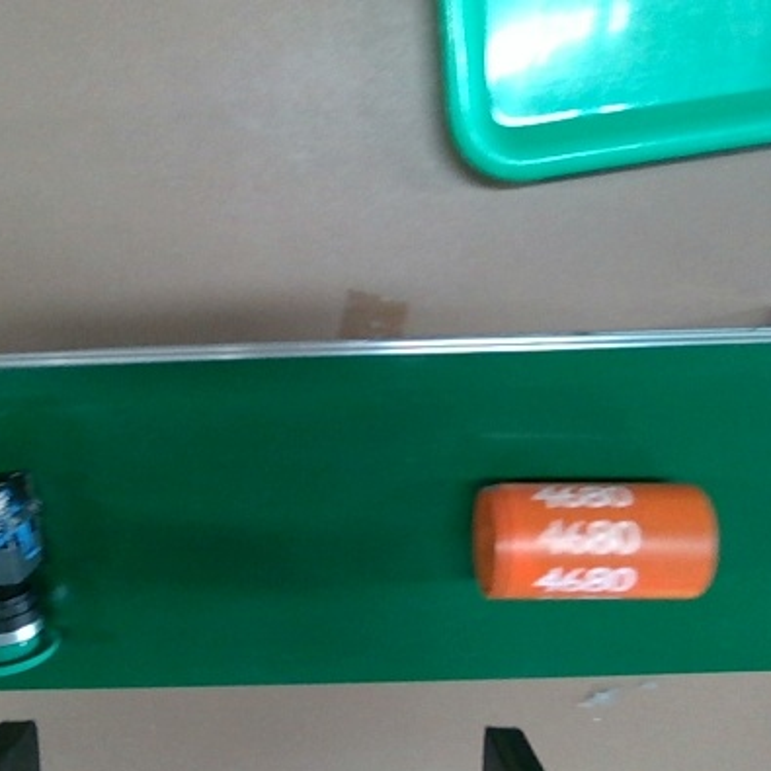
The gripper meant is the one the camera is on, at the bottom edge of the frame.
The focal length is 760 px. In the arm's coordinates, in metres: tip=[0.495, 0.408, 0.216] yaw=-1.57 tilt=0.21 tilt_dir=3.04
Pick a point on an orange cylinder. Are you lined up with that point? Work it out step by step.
Orange cylinder: pixel (598, 543)
Going straight down, the gripper lands at: (294, 500)
Offset right in the picture ≈ 0.113 m
Offset up in the picture ≈ -0.005 m
Picture right, in the arm's axes = (cos(yaw), sin(yaw)) = (cos(-1.57), sin(-1.57)) = (0.001, -1.000)
Picture up, in the arm's axes = (-sin(yaw), cos(yaw)) = (1.000, 0.001)
Move = offset right · picture right + offset up · picture up = 0.113 · (0.001, -1.000) + (-0.005) · (1.000, 0.001) = (-0.005, -0.113) m
Target = tip + move = (0.495, 0.408) + (-0.005, -0.113) = (0.490, 0.295) m
Distance to move = √((-0.005)² + (-0.113)²) = 0.113 m
Lined up (within 0.02 m)? 0.113 ≥ 0.02, so no
